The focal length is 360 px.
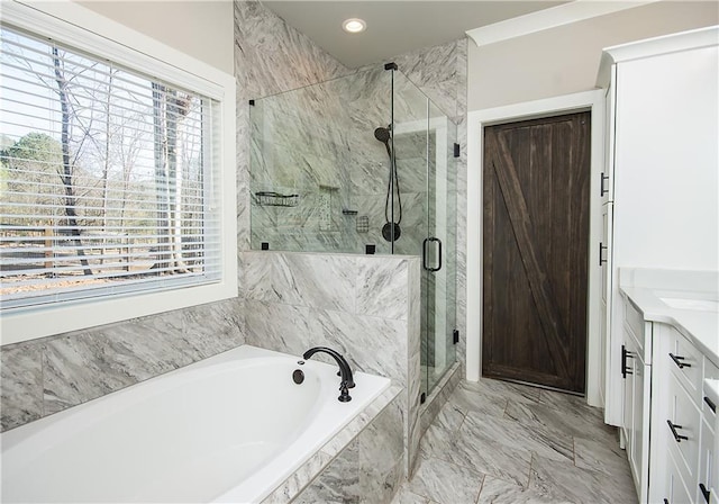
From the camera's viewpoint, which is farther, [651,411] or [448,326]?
[448,326]

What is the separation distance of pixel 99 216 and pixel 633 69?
9.18 ft

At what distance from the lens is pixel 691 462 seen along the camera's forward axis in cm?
111

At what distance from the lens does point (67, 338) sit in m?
1.49

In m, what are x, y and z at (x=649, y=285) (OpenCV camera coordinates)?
(1.56, 0.18, 1.92)

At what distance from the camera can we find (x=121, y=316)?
1662mm

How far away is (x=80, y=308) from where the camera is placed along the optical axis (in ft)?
5.01

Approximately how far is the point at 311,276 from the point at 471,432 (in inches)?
55.0

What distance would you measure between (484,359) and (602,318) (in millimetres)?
983

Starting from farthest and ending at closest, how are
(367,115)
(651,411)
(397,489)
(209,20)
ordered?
(367,115), (209,20), (397,489), (651,411)

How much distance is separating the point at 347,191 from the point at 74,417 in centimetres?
206

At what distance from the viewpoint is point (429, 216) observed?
2.57 metres

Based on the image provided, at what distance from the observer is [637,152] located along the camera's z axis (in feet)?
6.38

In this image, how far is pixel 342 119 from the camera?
2.78m

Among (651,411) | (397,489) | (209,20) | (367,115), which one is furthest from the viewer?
(367,115)

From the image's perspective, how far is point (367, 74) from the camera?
7.88 feet

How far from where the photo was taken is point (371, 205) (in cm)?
259

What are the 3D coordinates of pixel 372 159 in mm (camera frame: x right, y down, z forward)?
(95, -681, 2641)

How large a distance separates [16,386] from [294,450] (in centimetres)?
109

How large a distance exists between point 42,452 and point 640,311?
2290mm

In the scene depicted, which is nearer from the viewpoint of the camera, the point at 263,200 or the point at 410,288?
the point at 410,288

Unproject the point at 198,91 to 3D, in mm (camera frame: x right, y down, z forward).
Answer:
(-900, -893, 2006)

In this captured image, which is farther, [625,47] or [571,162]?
[571,162]
